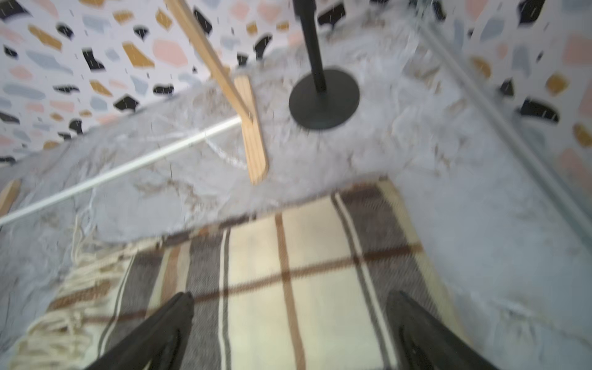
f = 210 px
the point at (531, 122) depth:
26.2 centimetres
the point at (94, 278)/the point at (535, 355) farther from lens:
The point at (94, 278)
the point at (477, 310) z distance from camera:
19.2 centimetres
depth of the point at (186, 199):
33.1 centimetres
the point at (148, 141) depth value:
41.6 centimetres
real distance the point at (158, 26) to the point at (535, 355):
63.8 centimetres
direct distance the point at (94, 278)–the point at (148, 141):
24.2 centimetres
camera-to-point at (158, 26) distance:
38.2 centimetres
